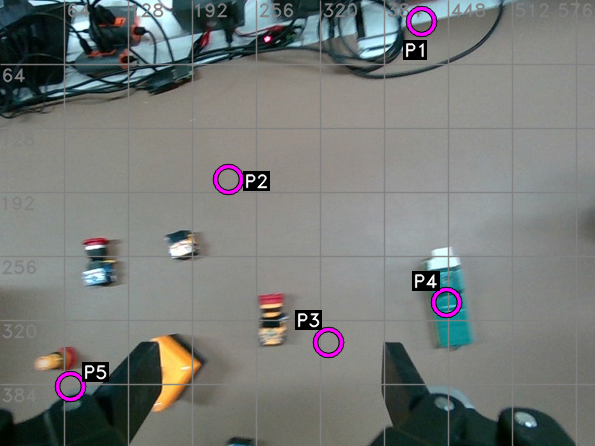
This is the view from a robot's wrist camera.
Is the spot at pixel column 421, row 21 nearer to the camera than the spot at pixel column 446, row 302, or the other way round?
spot at pixel column 446, row 302
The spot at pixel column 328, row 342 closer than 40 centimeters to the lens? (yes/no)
No.
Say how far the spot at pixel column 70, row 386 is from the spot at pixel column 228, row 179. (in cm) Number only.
43.5
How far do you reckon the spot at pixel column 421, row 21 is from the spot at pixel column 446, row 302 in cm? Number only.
46.7
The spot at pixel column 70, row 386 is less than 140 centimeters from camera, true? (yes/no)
Yes.
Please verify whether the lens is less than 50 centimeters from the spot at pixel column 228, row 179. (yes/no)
No.
